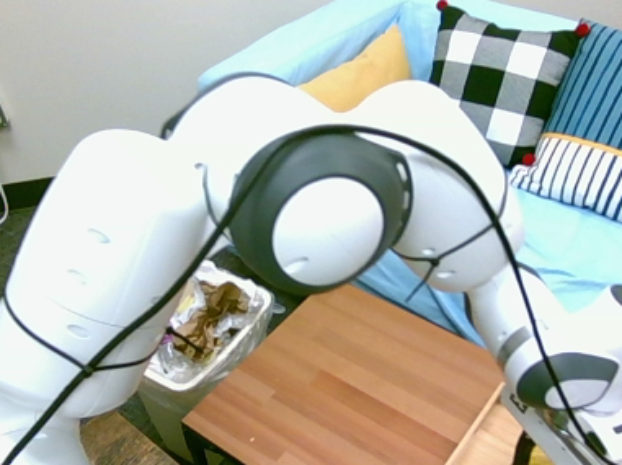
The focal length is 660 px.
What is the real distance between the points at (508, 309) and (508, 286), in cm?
20.1
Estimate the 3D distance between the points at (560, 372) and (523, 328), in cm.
6.7
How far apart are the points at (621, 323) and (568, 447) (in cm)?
21.0
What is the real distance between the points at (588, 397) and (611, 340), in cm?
6.6
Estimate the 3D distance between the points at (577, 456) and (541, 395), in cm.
17.5
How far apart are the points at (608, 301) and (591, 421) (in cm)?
14.9
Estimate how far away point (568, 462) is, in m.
0.84
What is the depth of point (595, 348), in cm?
69.3
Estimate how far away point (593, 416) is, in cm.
77.2
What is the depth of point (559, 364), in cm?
68.4
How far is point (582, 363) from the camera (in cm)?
68.3
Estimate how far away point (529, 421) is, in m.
0.89
